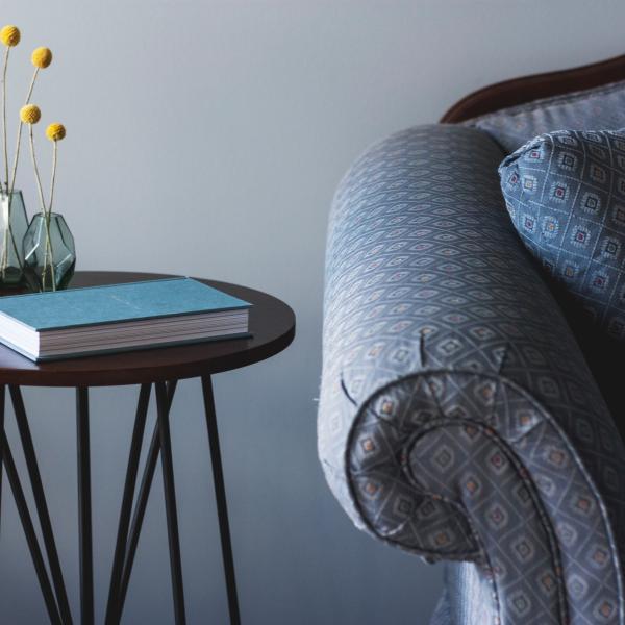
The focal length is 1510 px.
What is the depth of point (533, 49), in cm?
212.2
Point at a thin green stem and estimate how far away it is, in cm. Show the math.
Location: (43, 214)
Edges: (30, 124), (53, 289)
Size in pixels = sqrt((53 - 30)^2 + (289 - 124)^2) = 167 px
Actual size ≈ 19.3 cm
Depth = focal length * actual size / size in pixels = 1510 * 19.3 / 167 = 174.5 cm
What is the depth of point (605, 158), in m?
1.567
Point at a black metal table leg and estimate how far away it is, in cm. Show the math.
Location: (142, 501)
Edges: (121, 611), (173, 380)
Size in pixels = sqrt((173 - 121)^2 + (611 - 380)^2) = 237 px
Actual size ≈ 29.4 cm
Depth = focal length * actual size / size in pixels = 1510 * 29.4 / 237 = 187.3 cm
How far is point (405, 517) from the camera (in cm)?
128.5
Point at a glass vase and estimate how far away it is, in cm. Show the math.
Location: (49, 253)
Edges: (48, 290), (51, 213)
Size in pixels = sqrt((51 - 48)^2 + (290 - 213)^2) = 77 px
Actual size ≈ 9.0 cm
Depth = focal length * actual size / size in pixels = 1510 * 9.0 / 77 = 176.5 cm
